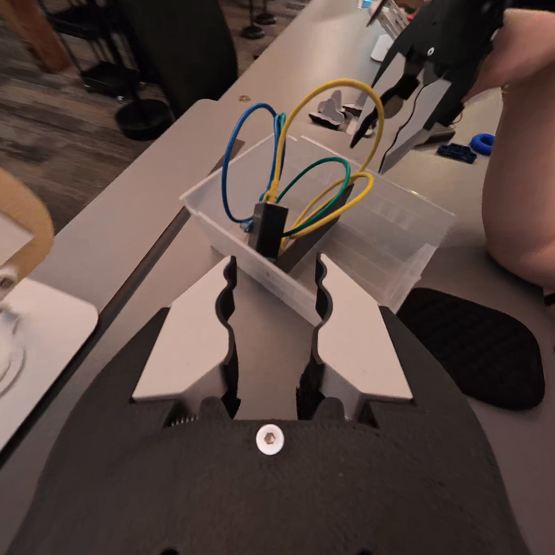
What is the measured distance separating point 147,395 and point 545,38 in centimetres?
42.2

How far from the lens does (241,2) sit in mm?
2863

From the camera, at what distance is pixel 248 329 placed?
32.0 cm

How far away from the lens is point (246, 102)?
640mm

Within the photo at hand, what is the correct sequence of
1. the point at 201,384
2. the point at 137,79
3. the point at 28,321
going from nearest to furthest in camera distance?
the point at 201,384 → the point at 28,321 → the point at 137,79

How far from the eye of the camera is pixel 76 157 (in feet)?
4.979

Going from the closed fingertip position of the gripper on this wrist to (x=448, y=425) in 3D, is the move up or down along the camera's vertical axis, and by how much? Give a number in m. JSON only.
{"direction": "down", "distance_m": 0.050}

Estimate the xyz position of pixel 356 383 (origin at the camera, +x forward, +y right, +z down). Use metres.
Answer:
(0.065, 0.022, 0.029)

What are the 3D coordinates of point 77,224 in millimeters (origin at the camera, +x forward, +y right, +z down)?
(393, -337, -89)

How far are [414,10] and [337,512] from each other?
1.536 meters

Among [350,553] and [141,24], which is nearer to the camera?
[350,553]

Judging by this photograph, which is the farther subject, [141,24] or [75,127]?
[75,127]

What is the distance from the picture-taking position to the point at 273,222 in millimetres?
234

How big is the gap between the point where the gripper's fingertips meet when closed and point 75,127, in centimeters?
233.3

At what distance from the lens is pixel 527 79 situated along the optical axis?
0.853 feet

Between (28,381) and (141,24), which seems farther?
(141,24)

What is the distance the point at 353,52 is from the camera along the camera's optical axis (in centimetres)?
80.3

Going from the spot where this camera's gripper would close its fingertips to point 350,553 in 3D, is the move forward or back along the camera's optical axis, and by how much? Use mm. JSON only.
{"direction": "back", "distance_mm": 116}

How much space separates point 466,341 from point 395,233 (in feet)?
0.572

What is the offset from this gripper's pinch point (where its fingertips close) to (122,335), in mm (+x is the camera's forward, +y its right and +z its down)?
(158, -205, 91)

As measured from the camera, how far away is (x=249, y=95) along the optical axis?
0.657m

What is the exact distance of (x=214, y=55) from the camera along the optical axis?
770 millimetres

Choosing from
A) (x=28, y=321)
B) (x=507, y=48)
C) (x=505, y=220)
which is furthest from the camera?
(x=505, y=220)

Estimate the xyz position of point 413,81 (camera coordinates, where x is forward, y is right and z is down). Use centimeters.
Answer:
(27.4, 16.0, -23.1)

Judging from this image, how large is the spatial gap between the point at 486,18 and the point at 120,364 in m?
0.364

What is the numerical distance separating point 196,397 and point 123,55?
3.238m

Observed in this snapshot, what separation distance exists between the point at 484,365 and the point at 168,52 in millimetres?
950
